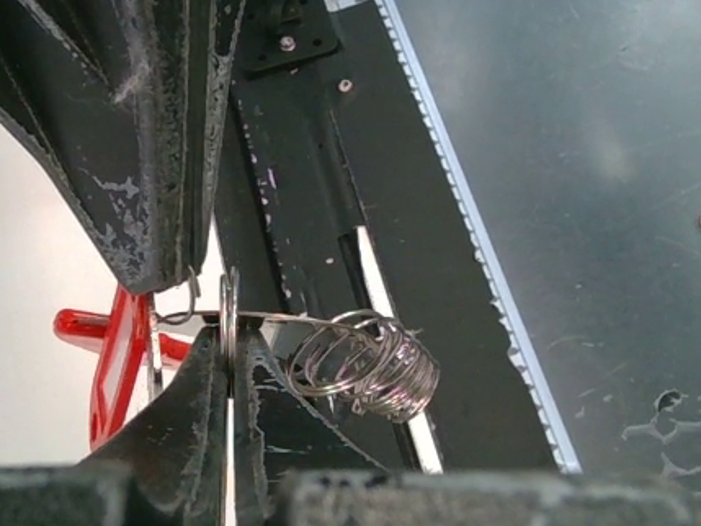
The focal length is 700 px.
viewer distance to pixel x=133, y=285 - 12.0 centimetres
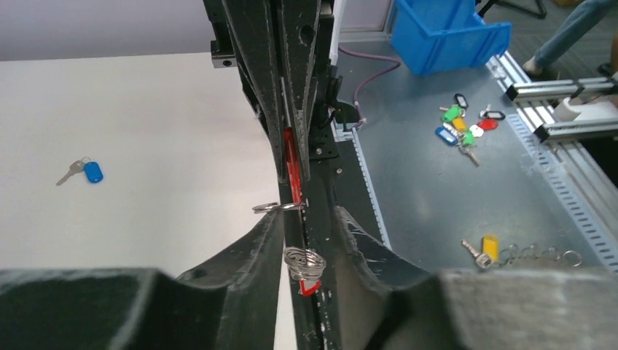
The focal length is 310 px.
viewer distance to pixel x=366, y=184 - 55.1 centimetres
